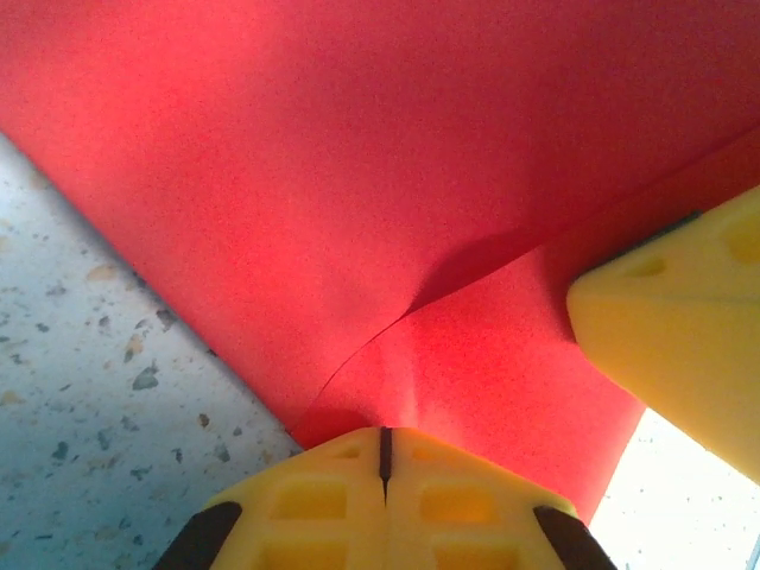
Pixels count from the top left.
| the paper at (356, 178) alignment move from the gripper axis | left by 0.006m and up by 0.052m |
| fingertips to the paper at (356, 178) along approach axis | 0.014m |
